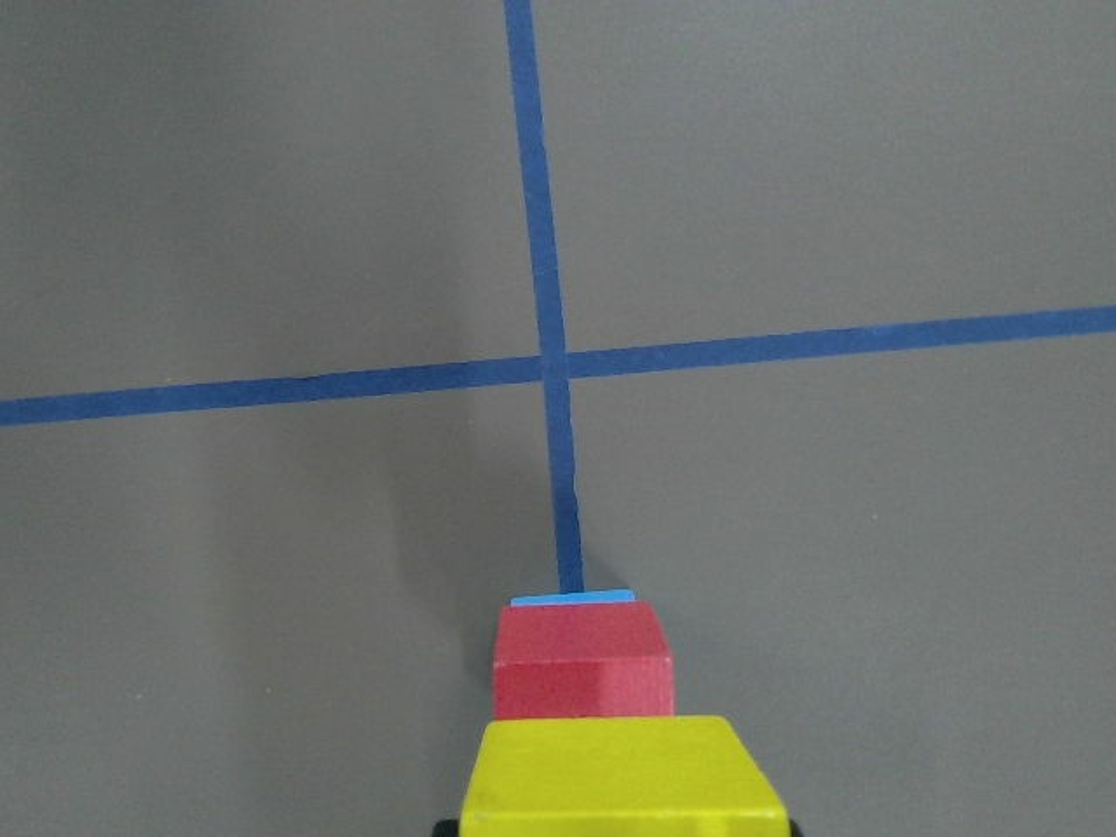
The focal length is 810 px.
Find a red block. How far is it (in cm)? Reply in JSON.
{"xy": [581, 663], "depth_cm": 22.9}
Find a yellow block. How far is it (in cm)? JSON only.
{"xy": [618, 776], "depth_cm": 14.9}
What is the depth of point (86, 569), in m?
0.319
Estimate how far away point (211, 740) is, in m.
0.327
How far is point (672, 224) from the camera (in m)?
0.307
